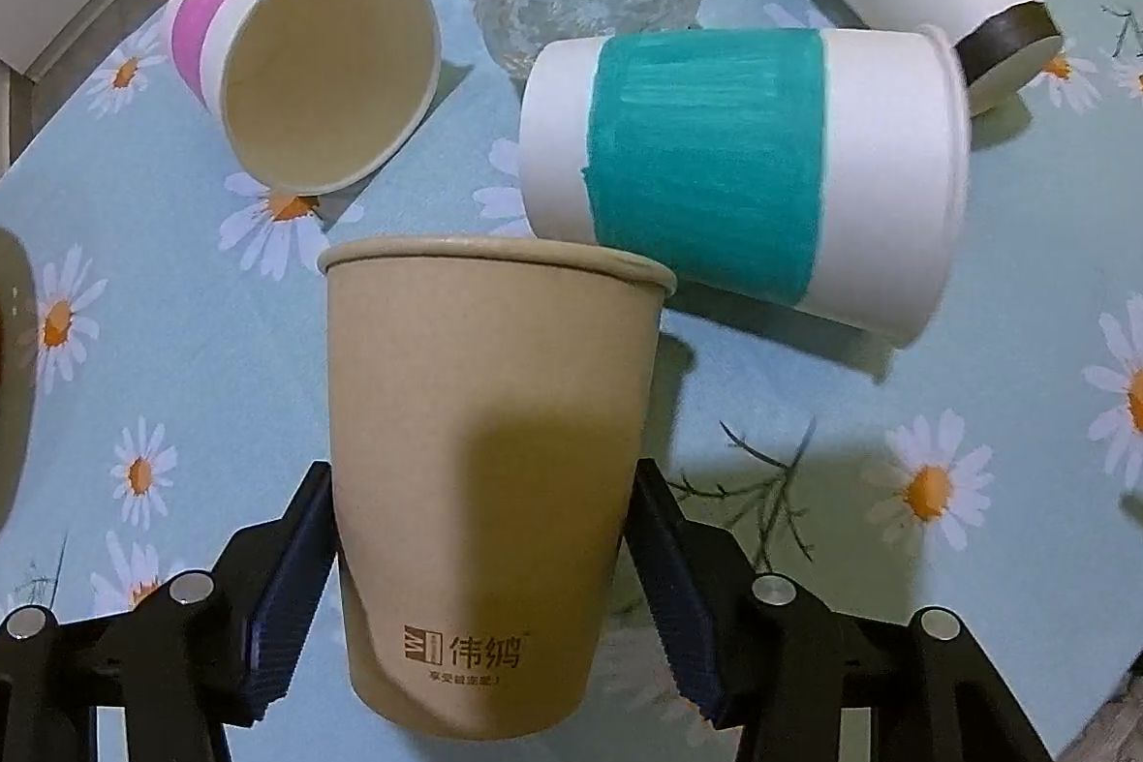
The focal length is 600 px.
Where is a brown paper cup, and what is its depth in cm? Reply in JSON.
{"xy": [486, 369], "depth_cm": 8.7}
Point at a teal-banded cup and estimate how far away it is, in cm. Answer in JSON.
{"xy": [793, 167], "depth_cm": 9.6}
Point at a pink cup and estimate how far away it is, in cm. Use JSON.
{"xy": [315, 58], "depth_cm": 14.7}
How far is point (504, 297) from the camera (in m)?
0.086
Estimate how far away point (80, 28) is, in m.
1.058
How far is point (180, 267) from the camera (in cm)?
20.2
